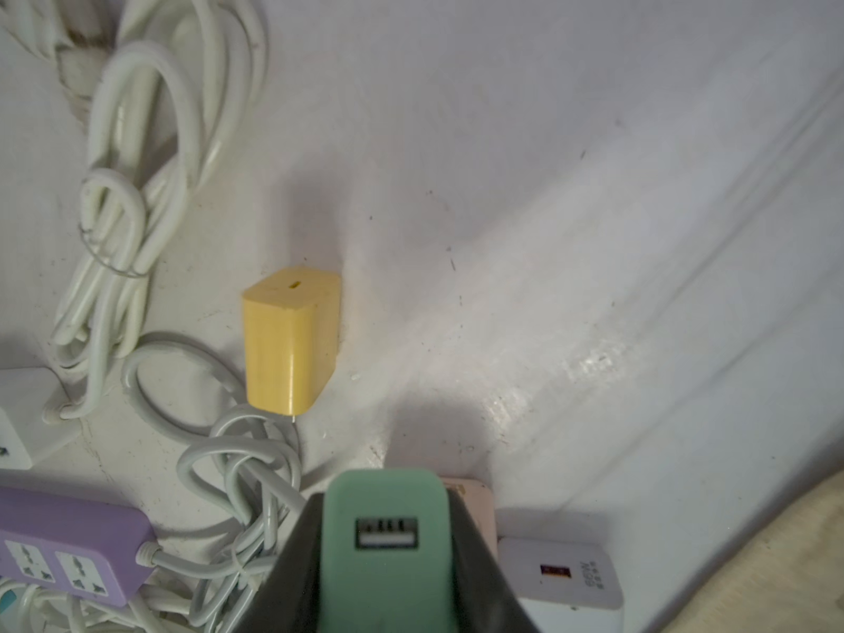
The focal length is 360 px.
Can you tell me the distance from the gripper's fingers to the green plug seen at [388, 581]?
It measures 2.4 cm.
